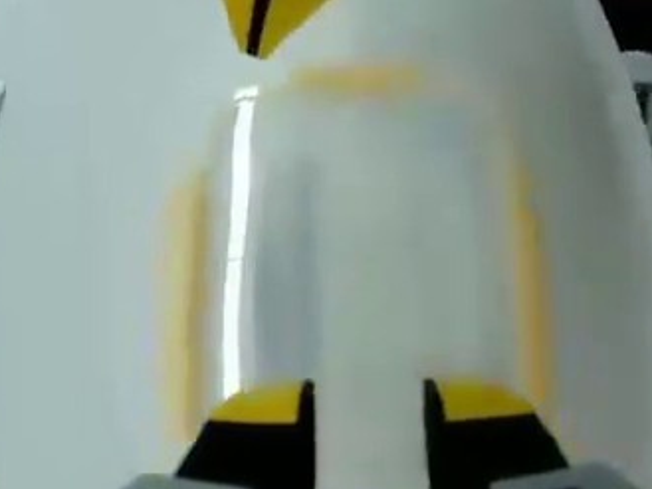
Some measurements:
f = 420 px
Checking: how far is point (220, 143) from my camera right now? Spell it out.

Twenty-six centimetres.

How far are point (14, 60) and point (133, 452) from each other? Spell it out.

Thirty-nine centimetres.

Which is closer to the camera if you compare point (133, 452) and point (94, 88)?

Point (133, 452).

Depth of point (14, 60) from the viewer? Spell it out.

Thirty-two centimetres.

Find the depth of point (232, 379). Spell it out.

Twenty-three centimetres.

